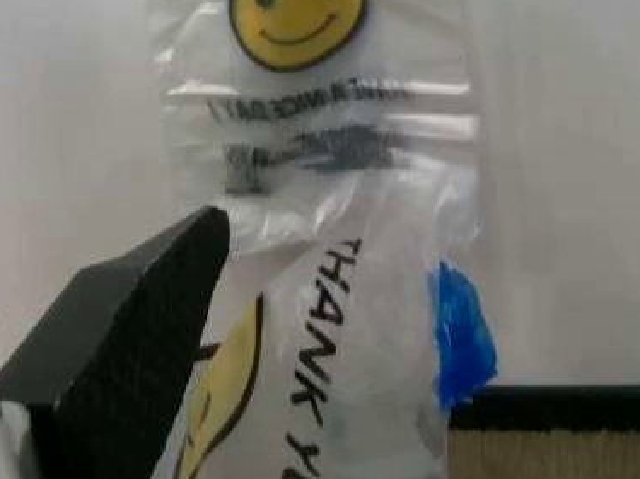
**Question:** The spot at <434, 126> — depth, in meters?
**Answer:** Approximately 0.501 meters.

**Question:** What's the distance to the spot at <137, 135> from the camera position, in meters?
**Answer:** Approximately 0.634 meters.

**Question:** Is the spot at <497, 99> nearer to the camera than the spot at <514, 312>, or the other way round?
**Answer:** The spot at <497, 99>.

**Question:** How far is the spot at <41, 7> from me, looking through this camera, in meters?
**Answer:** Approximately 0.602 meters.

